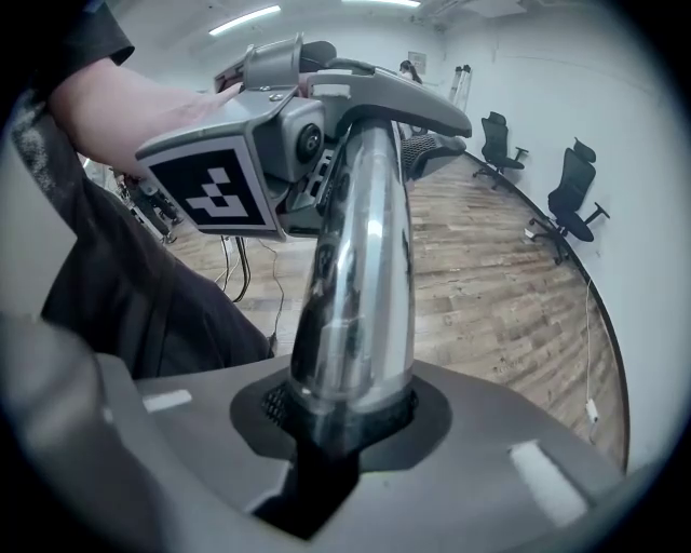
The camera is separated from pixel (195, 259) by 134 cm.
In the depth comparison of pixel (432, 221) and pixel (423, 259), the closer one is pixel (423, 259).
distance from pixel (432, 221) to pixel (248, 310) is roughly 165 cm
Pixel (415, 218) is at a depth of 141 cm.
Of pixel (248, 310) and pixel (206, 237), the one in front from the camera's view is pixel (248, 310).
